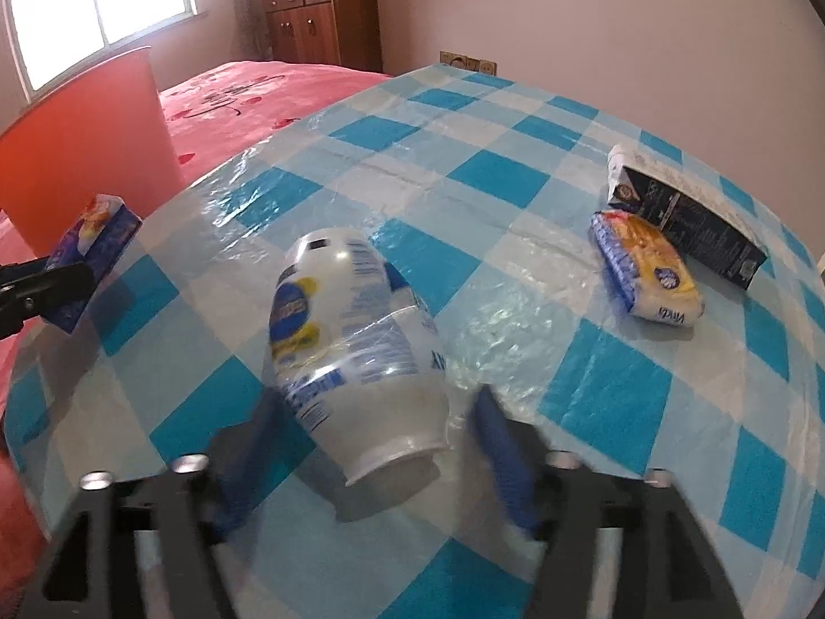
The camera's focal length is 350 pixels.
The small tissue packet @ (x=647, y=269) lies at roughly 14.0 centimeters from the camera.
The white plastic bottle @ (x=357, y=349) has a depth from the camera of 10.2 centimeters.
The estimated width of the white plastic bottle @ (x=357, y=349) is 5.4 centimeters.
